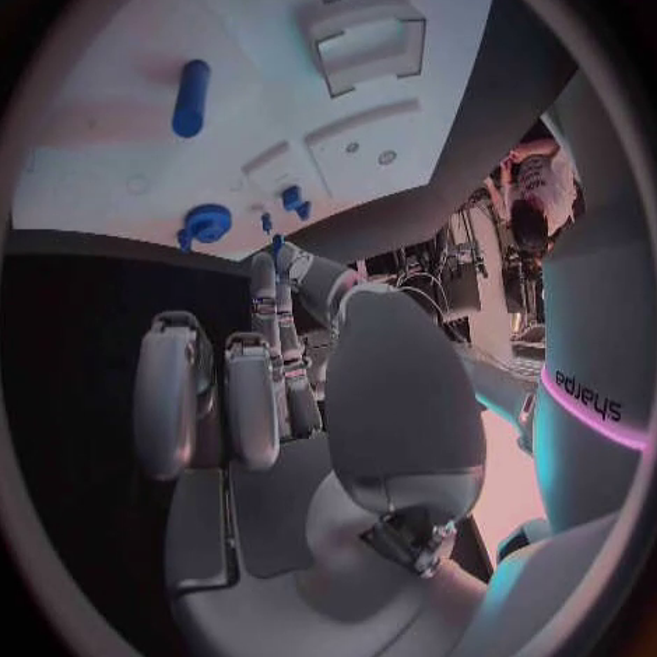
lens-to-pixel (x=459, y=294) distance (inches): 54
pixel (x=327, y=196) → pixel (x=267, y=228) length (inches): 4
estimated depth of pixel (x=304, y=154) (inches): 6
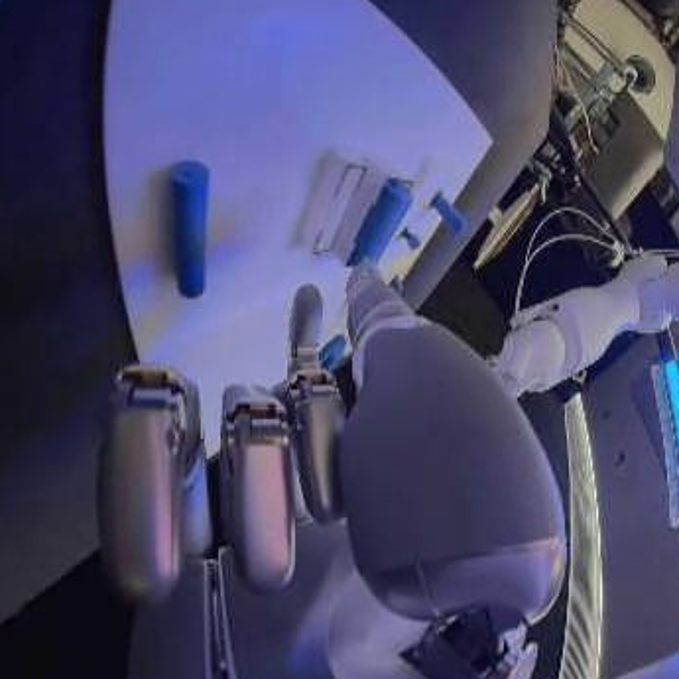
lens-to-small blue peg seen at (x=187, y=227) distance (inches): 4
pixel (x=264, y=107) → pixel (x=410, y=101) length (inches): 4
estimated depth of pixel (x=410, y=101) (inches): 6
